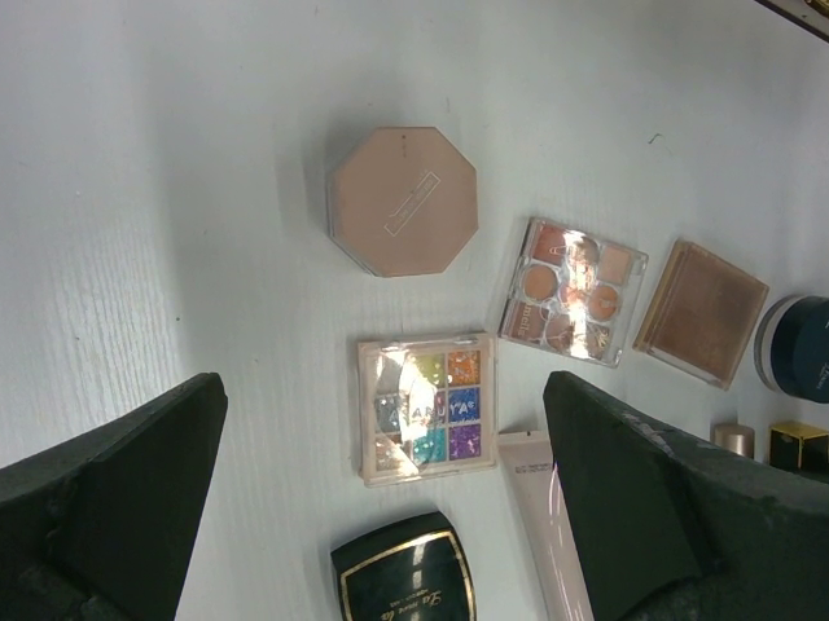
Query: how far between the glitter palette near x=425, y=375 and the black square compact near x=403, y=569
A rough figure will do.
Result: 4 inches.
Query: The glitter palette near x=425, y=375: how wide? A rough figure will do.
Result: 3 inches.
